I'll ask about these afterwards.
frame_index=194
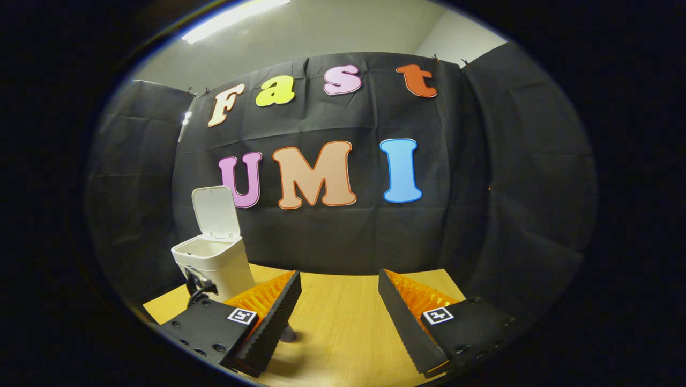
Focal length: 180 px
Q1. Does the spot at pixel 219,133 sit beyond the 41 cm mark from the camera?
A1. Yep

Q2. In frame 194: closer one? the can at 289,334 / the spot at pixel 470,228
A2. The can at 289,334

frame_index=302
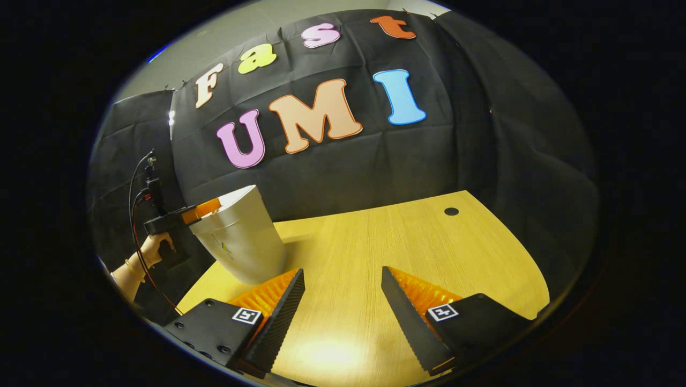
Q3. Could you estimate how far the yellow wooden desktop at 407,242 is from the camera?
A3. 47.3 cm

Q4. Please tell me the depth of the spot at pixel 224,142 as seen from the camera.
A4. 70.9 cm

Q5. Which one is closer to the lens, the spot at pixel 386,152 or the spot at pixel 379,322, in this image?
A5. The spot at pixel 379,322

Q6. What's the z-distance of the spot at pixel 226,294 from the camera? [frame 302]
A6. 41.5 cm

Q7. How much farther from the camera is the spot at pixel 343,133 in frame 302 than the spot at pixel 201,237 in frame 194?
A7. 15.2 cm

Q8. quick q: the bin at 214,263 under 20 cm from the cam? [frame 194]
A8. Nope

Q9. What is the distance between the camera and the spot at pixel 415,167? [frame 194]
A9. 60.5 cm

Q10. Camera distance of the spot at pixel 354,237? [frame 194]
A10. 70.1 cm

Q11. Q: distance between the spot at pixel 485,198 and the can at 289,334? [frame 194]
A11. 88.8 cm

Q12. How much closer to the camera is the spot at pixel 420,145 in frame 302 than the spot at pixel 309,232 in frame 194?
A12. 13.8 cm

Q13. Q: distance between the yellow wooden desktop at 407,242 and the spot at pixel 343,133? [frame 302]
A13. 50.2 cm

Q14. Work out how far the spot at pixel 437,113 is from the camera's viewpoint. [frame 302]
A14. 50.3 cm

